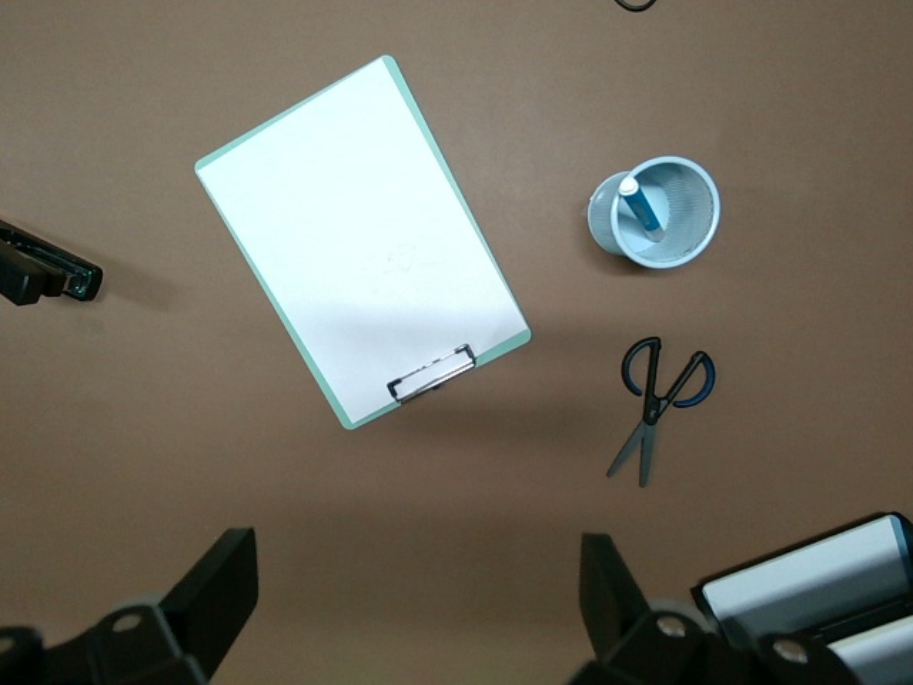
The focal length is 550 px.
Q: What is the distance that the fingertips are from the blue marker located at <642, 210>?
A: about 38.9 cm
